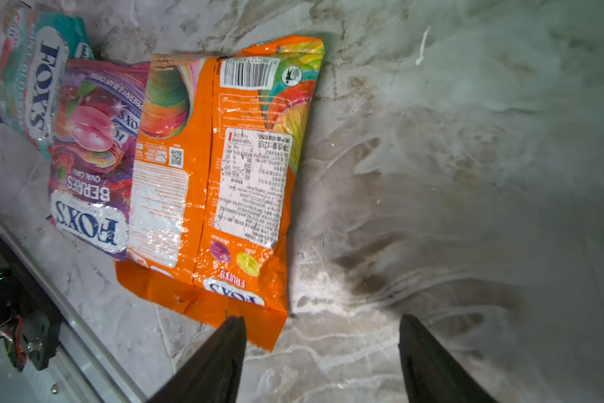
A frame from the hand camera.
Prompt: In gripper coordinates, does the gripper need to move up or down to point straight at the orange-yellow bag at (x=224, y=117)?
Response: Go up.

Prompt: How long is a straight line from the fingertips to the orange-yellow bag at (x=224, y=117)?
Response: Something like 0.124 m.

